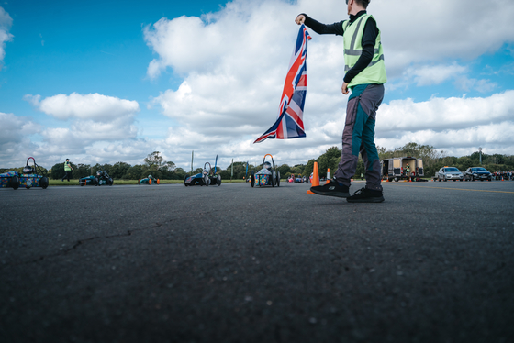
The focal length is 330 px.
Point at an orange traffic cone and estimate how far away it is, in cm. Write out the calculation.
Pixel: (314, 179)
Opposite edges: (311, 193), (317, 162)
Apparent size = √((317 − 311)² + (193 − 162)²) = 32 px
Physical size ≈ 44.4 cm
Depth = focal length × physical size / apparent size = 330 × 44.4 / 32 = 457.9 cm
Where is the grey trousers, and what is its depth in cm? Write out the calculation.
Pixel: (361, 136)
Opposite edges: (349, 185), (365, 84)
Apparent size = √((365 − 349)² + (185 − 84)²) = 102 px
Physical size ≈ 88.2 cm
Depth = focal length × physical size / apparent size = 330 × 88.2 / 102 = 285.4 cm
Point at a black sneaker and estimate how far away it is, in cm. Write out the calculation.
Pixel: (332, 190)
Opposite edges: (310, 188), (349, 191)
Apparent size = √((349 − 310)² + (191 − 188)²) = 39 px
Physical size ≈ 33.5 cm
Depth = focal length × physical size / apparent size = 330 × 33.5 / 39 = 283.5 cm
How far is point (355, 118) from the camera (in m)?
2.871
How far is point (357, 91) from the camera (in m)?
2.896
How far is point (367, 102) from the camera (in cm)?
285.6
